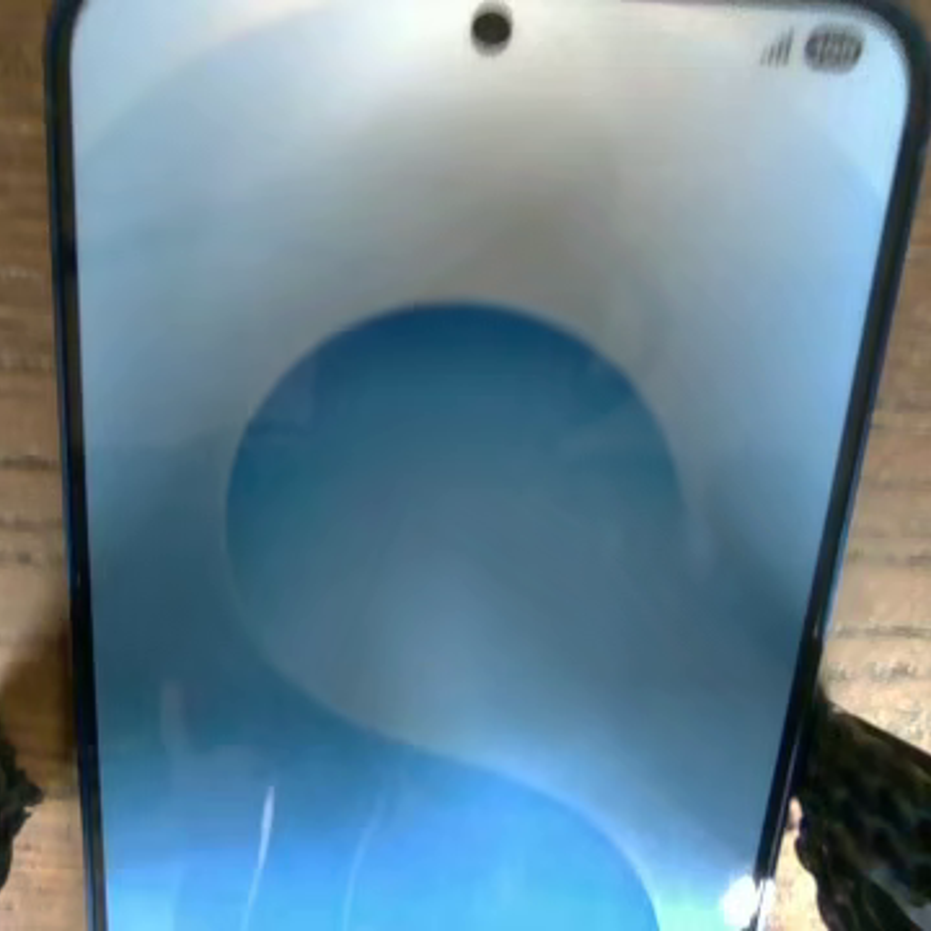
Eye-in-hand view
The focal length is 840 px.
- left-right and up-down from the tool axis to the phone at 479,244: 0.7 centimeters to the right and 5.6 centimeters up
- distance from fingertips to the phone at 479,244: 5.7 centimeters
